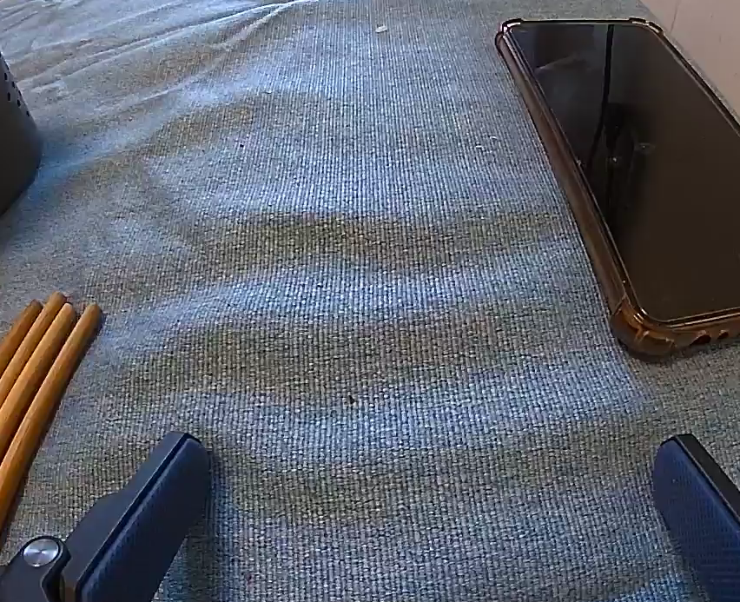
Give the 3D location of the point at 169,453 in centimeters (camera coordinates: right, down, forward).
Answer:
(-4.3, 3.2, 10.4)

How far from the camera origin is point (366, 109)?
0.189 m

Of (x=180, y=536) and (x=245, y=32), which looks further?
(x=245, y=32)

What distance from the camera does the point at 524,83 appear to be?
182 mm

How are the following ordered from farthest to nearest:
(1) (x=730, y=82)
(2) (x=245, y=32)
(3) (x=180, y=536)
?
1. (1) (x=730, y=82)
2. (2) (x=245, y=32)
3. (3) (x=180, y=536)

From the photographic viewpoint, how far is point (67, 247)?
0.165 meters

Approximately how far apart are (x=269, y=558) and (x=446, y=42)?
0.208 meters

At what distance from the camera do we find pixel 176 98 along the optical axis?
20.8 centimetres

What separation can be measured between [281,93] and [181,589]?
0.177 metres

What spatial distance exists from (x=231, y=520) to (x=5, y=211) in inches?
6.49

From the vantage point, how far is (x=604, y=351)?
12.5cm

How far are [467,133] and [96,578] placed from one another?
0.549 feet

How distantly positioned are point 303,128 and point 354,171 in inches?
1.29

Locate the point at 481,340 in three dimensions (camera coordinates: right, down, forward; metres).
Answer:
(0.028, 0.010, 0.131)

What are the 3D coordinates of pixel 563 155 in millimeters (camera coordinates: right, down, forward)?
(61, -46, 157)

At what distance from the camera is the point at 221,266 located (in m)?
0.152

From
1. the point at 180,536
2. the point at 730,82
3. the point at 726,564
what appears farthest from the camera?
the point at 730,82

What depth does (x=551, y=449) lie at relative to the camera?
112 mm

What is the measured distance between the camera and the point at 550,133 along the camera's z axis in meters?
0.164

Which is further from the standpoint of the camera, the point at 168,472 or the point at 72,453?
the point at 72,453

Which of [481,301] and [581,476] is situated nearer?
[581,476]

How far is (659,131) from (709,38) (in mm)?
288

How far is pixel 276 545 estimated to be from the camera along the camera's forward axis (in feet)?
0.350
